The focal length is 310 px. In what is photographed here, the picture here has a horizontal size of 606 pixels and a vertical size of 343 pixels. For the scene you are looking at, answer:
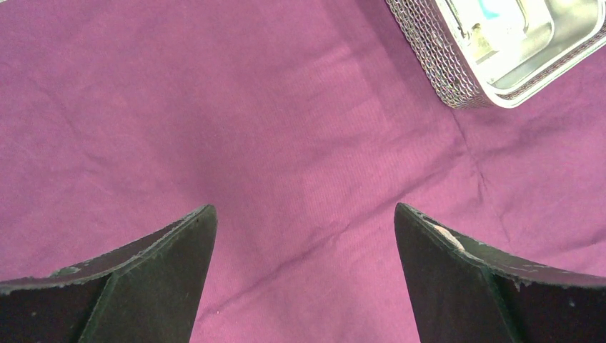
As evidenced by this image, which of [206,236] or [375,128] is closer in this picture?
[206,236]

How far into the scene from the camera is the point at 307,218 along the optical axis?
29.0 cm

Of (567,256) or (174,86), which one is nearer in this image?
(174,86)

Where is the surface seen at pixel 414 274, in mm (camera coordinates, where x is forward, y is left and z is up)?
(120, -42, -40)

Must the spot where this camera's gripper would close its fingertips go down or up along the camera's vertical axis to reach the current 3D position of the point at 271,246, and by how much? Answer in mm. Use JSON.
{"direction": "down", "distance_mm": 49}

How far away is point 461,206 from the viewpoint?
32.2cm

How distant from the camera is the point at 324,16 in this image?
0.945ft

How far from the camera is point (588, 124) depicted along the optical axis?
1.156ft

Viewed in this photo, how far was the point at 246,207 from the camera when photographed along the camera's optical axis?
27.9 cm

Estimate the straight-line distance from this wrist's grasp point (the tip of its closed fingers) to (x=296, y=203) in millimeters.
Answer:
139

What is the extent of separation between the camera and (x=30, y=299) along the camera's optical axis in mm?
49

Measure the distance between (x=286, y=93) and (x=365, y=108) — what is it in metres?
0.077

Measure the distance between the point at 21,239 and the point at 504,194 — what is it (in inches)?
17.75

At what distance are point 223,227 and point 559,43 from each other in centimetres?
38.0

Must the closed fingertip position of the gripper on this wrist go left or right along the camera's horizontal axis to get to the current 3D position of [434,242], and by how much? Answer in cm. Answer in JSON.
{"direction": "right", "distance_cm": 4.3}

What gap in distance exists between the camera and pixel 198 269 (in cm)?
12.3

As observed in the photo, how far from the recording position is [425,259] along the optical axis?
10.9 cm

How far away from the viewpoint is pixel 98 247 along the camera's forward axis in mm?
256

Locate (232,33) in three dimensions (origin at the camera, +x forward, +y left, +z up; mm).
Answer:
(272, 67, 123)

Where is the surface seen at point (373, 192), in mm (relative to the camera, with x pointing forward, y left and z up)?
(302, -64, -20)

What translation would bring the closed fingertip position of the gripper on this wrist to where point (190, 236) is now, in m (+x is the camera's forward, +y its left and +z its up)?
(-0.034, 0.042, -0.006)

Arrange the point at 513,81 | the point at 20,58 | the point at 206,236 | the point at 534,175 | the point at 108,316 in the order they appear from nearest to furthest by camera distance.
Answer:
the point at 108,316 → the point at 206,236 → the point at 20,58 → the point at 513,81 → the point at 534,175

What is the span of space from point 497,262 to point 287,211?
21.9 centimetres

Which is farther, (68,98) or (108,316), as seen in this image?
(68,98)

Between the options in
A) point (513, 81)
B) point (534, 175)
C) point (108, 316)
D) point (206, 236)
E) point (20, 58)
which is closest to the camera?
point (108, 316)

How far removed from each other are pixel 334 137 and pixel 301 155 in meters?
0.036

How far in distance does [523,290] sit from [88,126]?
0.985 feet
